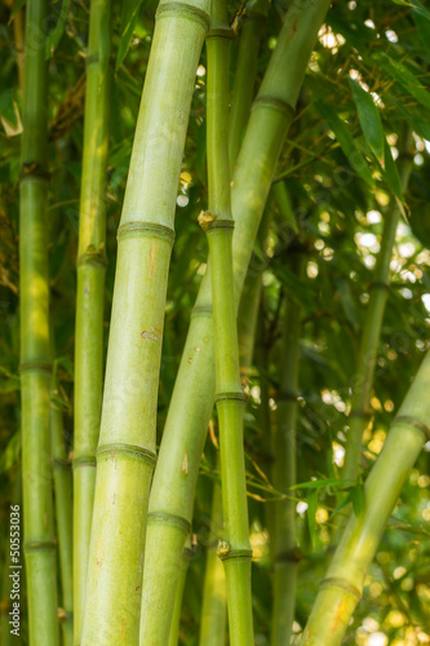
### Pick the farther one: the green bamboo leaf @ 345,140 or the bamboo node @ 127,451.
the green bamboo leaf

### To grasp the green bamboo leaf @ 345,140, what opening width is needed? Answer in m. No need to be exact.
0.02 m

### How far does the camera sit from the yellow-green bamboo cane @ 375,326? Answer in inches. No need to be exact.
76 in

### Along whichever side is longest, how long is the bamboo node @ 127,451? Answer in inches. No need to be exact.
2 in

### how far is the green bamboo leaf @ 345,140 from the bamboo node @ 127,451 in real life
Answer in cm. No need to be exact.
59 cm

